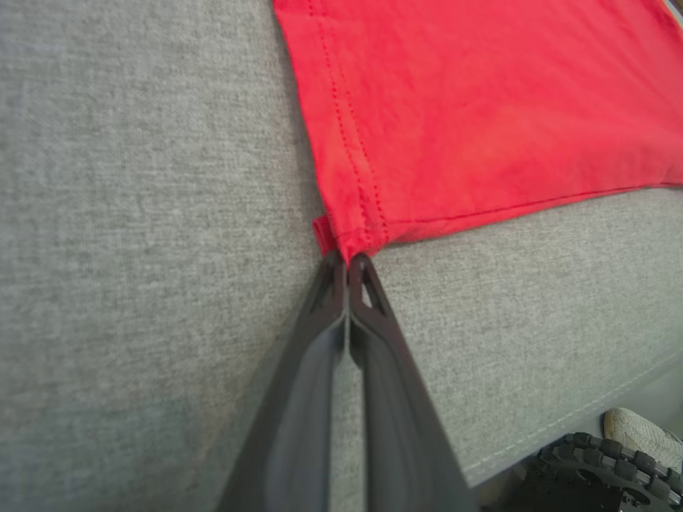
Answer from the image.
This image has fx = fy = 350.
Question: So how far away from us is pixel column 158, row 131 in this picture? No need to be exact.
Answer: Approximately 8 centimeters

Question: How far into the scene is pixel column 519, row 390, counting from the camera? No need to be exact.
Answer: Approximately 12 centimeters

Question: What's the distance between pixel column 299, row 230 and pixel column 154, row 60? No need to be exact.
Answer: Approximately 6 centimeters

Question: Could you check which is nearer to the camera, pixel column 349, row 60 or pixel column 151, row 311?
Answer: Pixel column 151, row 311

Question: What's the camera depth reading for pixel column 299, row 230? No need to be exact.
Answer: Approximately 10 centimeters

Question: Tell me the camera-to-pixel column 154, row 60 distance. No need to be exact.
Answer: Approximately 9 centimeters

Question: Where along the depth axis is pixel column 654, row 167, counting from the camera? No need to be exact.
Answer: Approximately 18 centimeters

